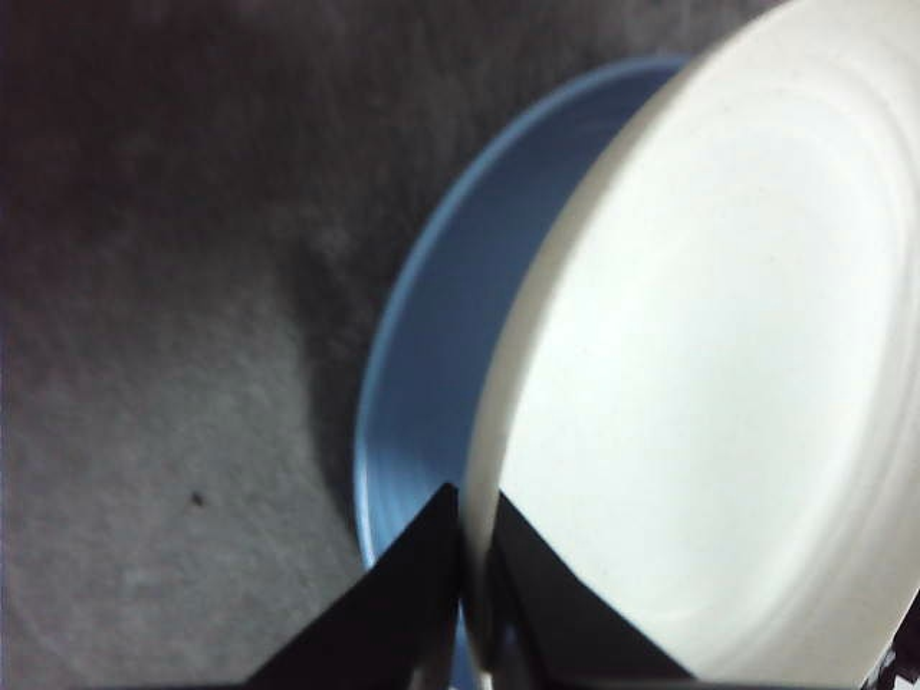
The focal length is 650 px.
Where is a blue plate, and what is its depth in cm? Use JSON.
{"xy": [454, 291], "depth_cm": 16.8}
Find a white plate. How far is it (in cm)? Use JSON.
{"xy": [697, 416], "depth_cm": 17.0}
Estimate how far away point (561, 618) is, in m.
0.077
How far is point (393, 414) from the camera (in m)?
0.165
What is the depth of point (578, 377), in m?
0.139
